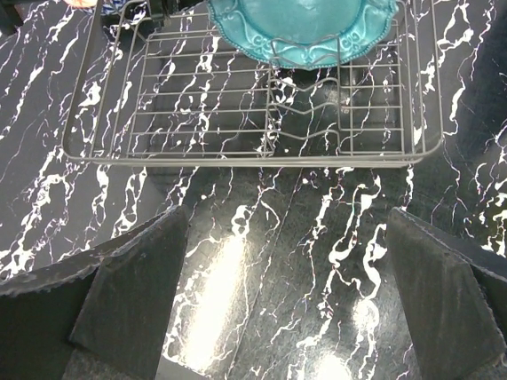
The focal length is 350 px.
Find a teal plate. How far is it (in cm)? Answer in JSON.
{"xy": [303, 4], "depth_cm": 38.1}
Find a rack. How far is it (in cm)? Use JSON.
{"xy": [194, 104], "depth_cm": 50.5}
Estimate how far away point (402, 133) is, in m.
0.44
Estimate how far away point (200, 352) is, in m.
0.41
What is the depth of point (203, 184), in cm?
46.8
